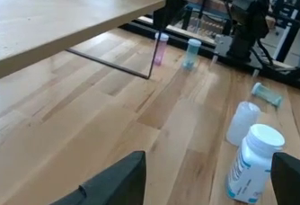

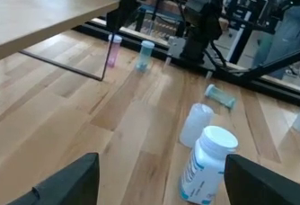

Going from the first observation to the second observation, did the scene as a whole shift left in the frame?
yes
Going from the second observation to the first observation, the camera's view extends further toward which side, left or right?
left
